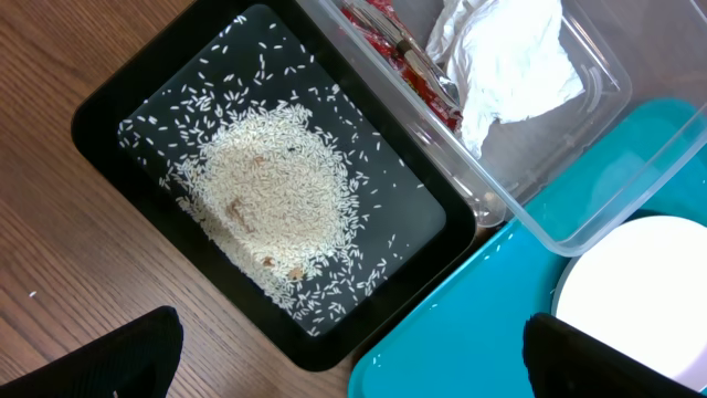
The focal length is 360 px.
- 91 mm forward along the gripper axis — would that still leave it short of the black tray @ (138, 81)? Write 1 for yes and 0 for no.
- 1
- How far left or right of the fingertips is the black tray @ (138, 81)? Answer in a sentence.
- For the fingers to line up with the black tray @ (138, 81), the hand should shift 0.164 m left.
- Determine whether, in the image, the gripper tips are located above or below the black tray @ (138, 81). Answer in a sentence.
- In the image, the gripper tips are below the black tray @ (138, 81).
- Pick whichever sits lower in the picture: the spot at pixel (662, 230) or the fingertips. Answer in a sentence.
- In the picture, the fingertips appear lower than the spot at pixel (662, 230).
